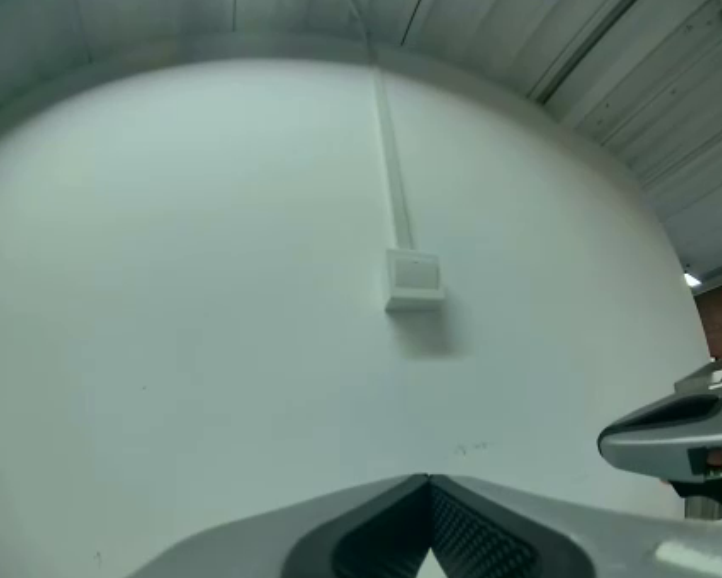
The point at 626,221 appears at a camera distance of 78 centimetres.
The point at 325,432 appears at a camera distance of 29 centimetres.
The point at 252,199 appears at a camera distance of 43 centimetres.
